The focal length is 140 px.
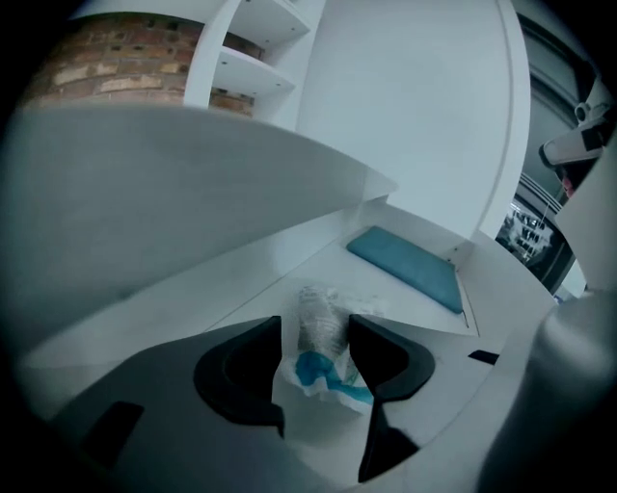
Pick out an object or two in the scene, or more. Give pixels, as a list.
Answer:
- open desk drawer (288, 273)

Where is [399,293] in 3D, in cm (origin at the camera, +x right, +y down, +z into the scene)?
(12.6, 6.8, 18.6)

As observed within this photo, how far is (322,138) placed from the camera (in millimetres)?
649

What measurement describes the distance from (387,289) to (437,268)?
0.500ft

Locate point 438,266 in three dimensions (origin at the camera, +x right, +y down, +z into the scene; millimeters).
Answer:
(261, 42, 245)

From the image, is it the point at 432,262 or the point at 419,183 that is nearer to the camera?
the point at 432,262

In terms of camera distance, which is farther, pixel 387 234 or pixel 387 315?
pixel 387 234

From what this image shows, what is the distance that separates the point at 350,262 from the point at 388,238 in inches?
5.69

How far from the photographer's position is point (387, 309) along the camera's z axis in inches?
6.38

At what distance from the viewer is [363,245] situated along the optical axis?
271 millimetres

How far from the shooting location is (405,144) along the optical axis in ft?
1.54

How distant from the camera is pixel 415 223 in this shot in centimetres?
29.2

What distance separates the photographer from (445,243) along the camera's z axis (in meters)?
0.26

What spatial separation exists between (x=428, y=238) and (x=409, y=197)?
0.35 meters

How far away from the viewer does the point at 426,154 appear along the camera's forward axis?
0.44 m

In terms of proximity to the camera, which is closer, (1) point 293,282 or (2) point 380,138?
(1) point 293,282

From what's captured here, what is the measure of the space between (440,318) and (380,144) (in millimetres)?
667

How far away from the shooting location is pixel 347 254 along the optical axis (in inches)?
9.85
